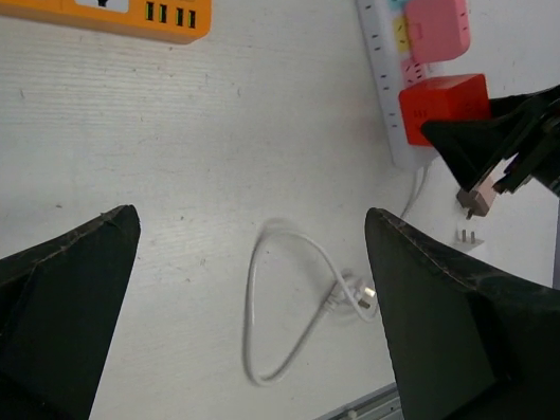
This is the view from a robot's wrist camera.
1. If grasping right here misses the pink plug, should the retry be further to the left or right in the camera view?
right
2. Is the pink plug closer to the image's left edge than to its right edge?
no
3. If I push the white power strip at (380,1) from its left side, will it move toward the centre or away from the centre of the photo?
away from the centre
